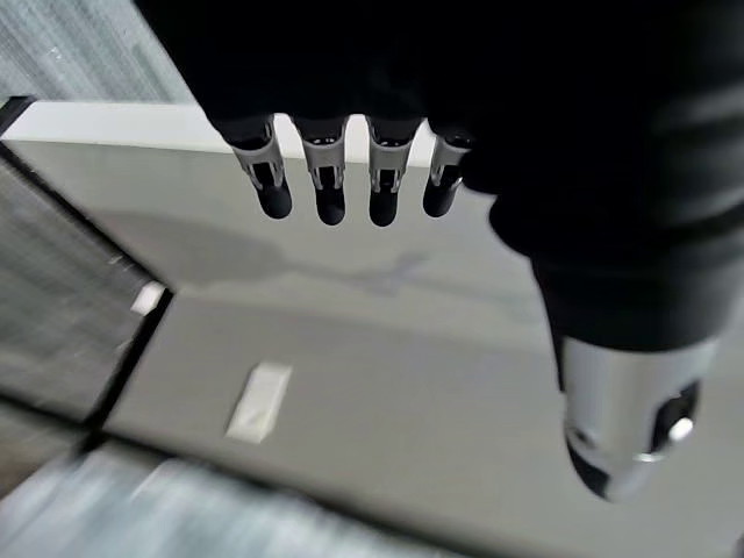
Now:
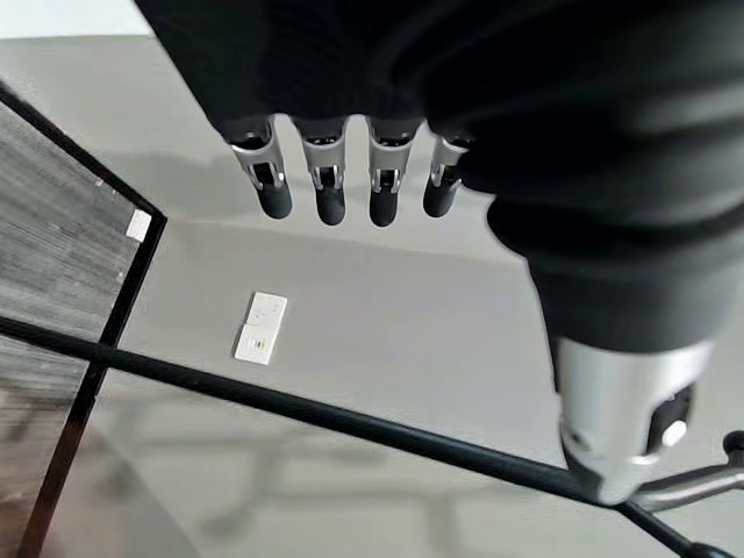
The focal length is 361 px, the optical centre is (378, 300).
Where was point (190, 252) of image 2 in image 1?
[192, 325]
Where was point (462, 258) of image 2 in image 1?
[458, 332]
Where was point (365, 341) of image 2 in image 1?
[363, 416]
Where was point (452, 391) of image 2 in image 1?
[453, 472]
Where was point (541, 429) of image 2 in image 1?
[548, 515]
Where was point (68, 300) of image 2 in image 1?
[65, 373]
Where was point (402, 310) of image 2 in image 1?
[400, 384]
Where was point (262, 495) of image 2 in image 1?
out of view
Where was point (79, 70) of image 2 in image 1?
[108, 164]
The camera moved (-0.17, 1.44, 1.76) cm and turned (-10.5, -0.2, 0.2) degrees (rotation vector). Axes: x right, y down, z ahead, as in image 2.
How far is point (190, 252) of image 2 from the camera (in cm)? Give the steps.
Same point in image 1: (192, 325)
Lens distortion: small
With the camera's turn undone = (192, 325) rotated by (10.5, 0.2, -0.2) degrees = (193, 259)
Shift in y = 259 - 252 = 7 px, too small to triangulate
Estimated depth: about 99.6 cm
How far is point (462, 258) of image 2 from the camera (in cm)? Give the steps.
Same point in image 1: (458, 332)
Lens distortion: small
With the camera's turn undone = (458, 332) rotated by (10.5, 0.2, -0.2) degrees = (459, 265)
Shift in y = 265 - 258 = 7 px, too small to triangulate
Estimated depth: about 87.2 cm
